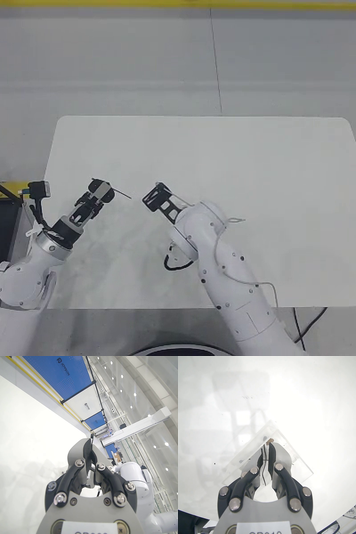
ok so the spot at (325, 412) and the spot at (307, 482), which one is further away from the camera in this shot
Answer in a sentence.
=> That would be the spot at (307, 482).
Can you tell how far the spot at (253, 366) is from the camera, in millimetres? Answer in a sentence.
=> That's 93 mm.
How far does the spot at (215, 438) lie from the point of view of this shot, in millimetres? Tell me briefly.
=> Approximately 119 mm.
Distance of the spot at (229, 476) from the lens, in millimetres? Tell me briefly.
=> 149 mm from the camera.
